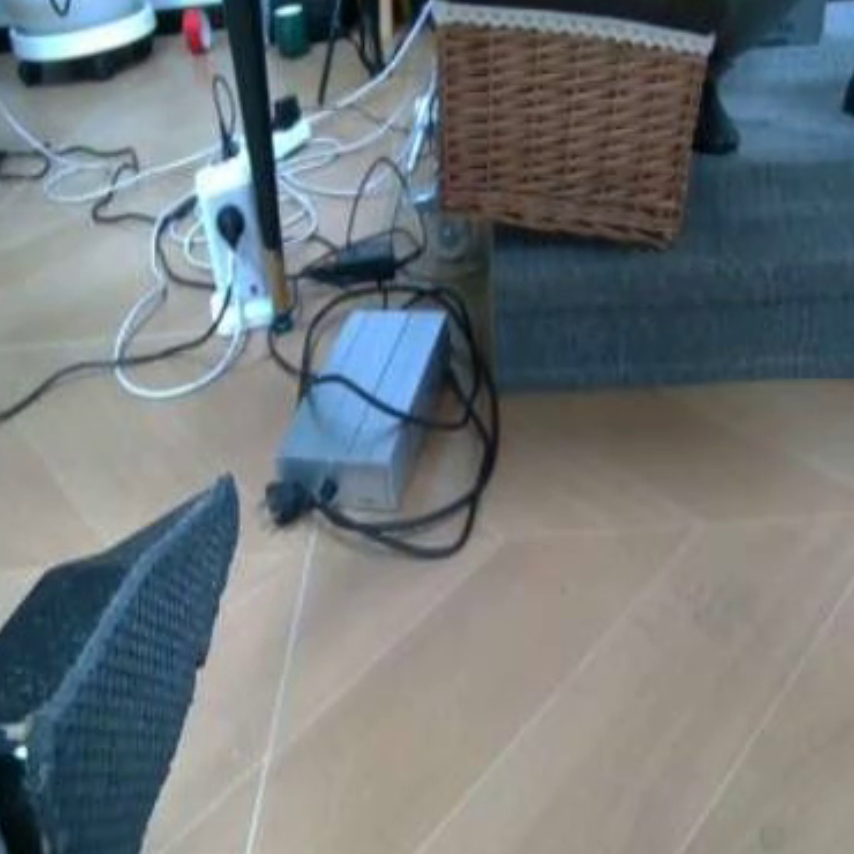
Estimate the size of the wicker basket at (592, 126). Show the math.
Real size ≈ 28.1 cm
Edges: (440, 108), (690, 139)
Apparent size = √((690 - 440)² + (139 - 108)²) = 252 px
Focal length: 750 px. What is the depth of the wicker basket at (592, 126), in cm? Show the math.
Depth = focal length · real size / apparent size = 750 · 28.1 / 252 = 83.6 cm
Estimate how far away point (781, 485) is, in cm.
78.1
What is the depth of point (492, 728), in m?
0.612
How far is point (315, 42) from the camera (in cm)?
213.8
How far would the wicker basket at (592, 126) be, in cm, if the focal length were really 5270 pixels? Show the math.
Depth = focal length · real size / apparent size = 5270 · 28.1 / 252 = 587.6 cm
